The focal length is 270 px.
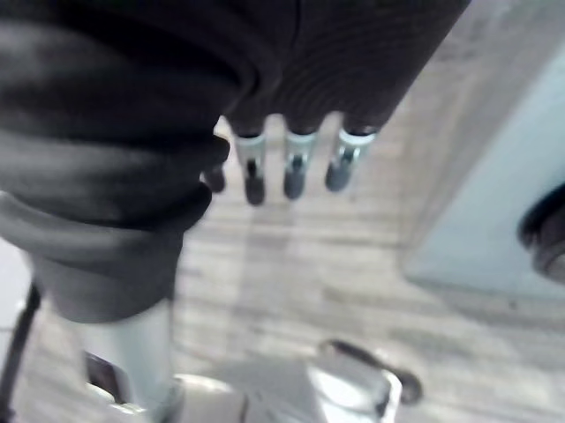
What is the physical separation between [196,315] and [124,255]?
2.717 ft

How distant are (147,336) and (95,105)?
0.248 ft

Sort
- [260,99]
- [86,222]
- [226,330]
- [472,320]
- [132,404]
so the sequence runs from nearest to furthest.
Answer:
[86,222], [260,99], [132,404], [472,320], [226,330]

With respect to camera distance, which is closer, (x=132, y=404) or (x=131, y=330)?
(x=131, y=330)

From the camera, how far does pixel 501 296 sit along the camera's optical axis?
0.480 meters

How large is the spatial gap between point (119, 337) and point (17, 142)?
64 millimetres

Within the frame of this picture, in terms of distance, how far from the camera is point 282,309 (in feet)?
2.218

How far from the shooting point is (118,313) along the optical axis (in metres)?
0.076

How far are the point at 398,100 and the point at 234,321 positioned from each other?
739 mm

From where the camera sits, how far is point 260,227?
73.7 centimetres

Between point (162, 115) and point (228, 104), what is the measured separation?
0.62 inches

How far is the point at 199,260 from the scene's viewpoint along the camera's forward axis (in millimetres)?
832

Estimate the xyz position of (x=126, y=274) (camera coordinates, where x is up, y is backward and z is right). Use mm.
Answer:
(-13, -67, -37)

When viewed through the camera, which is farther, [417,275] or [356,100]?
[417,275]

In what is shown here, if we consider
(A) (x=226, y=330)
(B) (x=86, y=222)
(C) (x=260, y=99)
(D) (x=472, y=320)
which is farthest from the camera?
(A) (x=226, y=330)

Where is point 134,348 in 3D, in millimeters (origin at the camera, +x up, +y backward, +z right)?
(-43, -91, -48)

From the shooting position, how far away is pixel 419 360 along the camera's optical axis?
526 millimetres

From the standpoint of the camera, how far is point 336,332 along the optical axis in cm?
60.6

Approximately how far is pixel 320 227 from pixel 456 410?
1.439 ft

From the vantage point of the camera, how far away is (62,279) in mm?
63

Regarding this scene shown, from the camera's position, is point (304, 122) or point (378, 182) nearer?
point (304, 122)

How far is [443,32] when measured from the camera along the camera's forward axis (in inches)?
2.53

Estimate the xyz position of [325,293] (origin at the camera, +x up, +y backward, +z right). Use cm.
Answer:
(-17.0, -63.0, 11.9)
